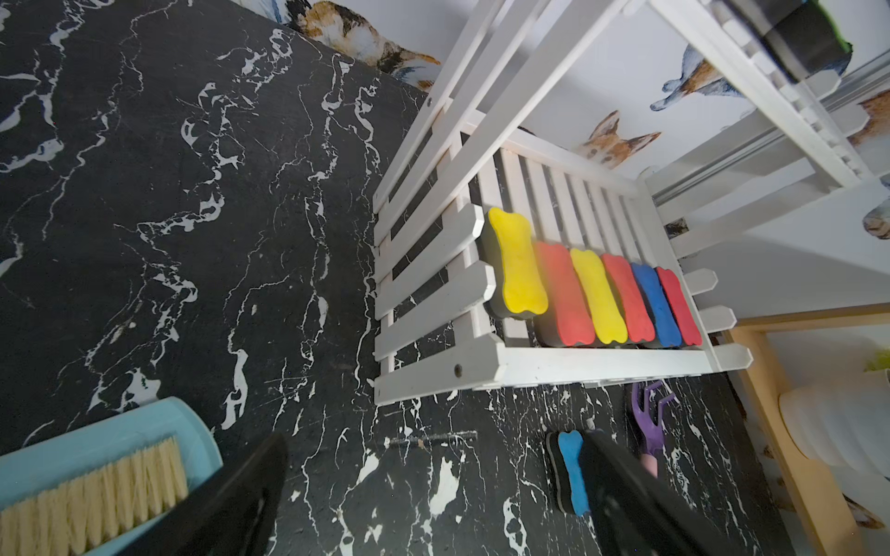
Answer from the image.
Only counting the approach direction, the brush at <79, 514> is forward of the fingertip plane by 1.3 inches.
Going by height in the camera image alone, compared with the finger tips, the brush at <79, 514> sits lower.
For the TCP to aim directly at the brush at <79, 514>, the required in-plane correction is 7.7 inches left and 4.0 inches down.
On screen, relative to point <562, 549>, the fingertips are higher.
